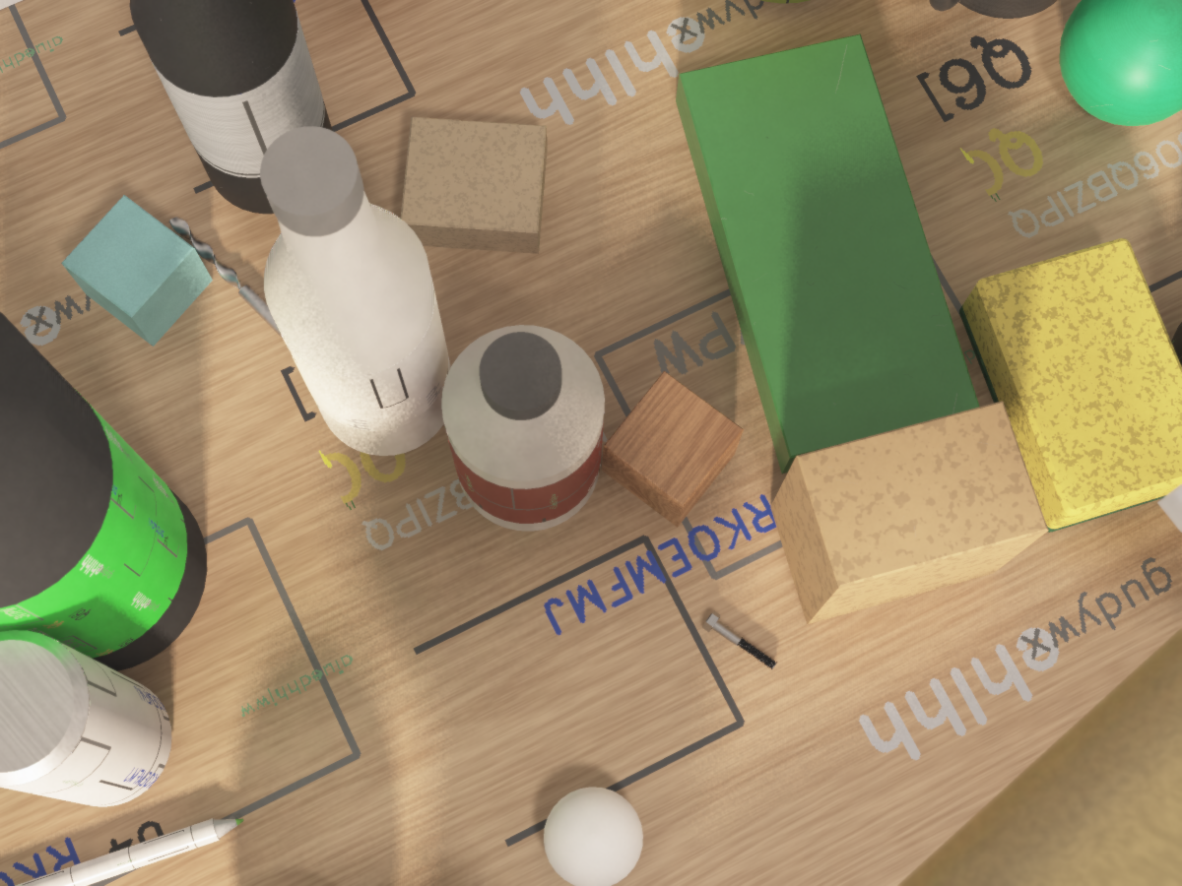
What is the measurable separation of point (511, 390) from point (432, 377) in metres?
0.075

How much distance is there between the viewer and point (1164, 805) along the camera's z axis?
0.267m

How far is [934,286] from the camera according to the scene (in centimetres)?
73.0

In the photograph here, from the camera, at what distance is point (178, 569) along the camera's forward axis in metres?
0.673

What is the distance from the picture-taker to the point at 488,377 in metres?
0.612

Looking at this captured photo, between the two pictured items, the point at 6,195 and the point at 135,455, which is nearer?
the point at 135,455

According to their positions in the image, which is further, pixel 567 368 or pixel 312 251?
pixel 567 368

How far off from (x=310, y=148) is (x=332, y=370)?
0.385 feet

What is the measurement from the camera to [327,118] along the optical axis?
2.449ft

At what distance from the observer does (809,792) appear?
27.61 inches

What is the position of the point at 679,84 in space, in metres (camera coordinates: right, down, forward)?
(0.040, -0.162, 0.763)

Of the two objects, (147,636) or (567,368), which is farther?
(147,636)

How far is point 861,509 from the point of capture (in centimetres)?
64.3

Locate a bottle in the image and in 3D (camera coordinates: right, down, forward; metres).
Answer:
(353, 297), at (-0.081, -0.050, 0.578)

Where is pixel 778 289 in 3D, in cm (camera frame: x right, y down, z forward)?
(8.1, -6.6, 72.9)

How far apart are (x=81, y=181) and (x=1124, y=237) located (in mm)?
475

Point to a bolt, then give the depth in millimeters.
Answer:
(736,639), 711 millimeters

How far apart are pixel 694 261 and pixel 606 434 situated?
9.1 cm

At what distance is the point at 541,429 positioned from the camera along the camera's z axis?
2.061 ft
